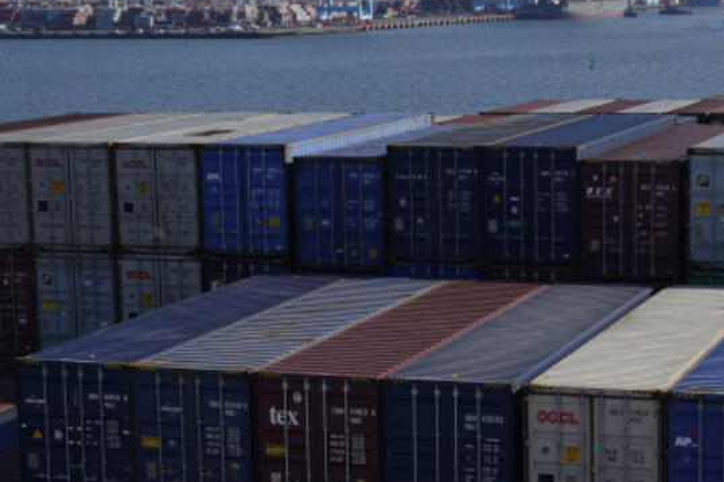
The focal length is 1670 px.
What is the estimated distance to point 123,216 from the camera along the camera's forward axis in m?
40.6

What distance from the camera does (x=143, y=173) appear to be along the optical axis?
132 feet

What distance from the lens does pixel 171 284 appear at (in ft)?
132

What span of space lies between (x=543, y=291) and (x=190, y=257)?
32.9ft

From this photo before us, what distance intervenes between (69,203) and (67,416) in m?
13.9

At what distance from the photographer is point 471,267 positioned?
38522 millimetres

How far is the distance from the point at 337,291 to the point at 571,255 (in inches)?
263

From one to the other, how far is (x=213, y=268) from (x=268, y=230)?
1660 mm

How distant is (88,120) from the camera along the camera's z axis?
51.0 m

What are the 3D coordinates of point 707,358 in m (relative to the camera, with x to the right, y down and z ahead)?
(5.62, 1.92, 26.99)

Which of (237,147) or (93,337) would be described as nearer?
(93,337)

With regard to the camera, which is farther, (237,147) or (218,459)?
(237,147)

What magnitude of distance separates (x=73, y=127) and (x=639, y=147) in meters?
16.5

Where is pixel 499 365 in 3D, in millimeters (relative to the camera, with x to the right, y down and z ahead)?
(2239, 2020, 26951)

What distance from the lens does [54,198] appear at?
135 ft

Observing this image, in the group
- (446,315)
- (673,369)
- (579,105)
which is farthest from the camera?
(579,105)

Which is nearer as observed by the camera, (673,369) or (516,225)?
(673,369)

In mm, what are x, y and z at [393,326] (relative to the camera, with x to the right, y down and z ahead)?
(577, 1558, 30331)

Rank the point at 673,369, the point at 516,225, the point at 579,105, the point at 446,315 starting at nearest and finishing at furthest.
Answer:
the point at 673,369 < the point at 446,315 < the point at 516,225 < the point at 579,105

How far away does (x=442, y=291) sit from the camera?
112ft

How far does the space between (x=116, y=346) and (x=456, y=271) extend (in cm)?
1153

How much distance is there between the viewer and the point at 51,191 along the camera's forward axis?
4105 cm

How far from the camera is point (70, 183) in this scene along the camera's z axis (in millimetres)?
40991
